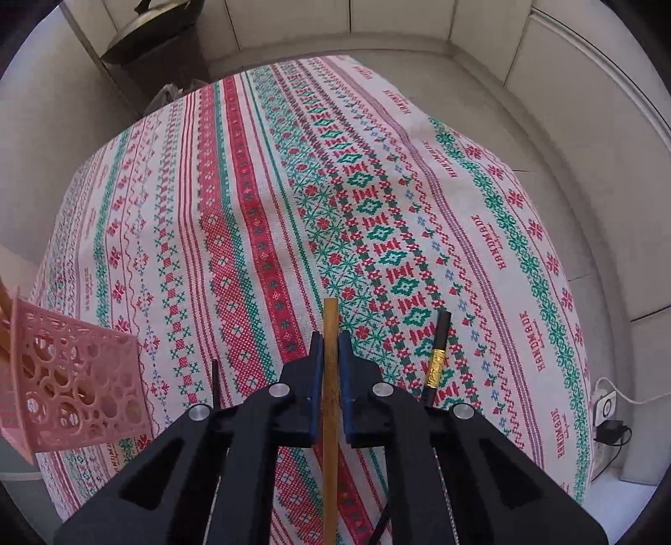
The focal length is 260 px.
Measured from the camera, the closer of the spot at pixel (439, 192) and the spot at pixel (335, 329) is the spot at pixel (335, 329).
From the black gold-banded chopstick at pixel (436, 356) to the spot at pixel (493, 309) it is 5 cm.
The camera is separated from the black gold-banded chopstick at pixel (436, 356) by 12 cm.
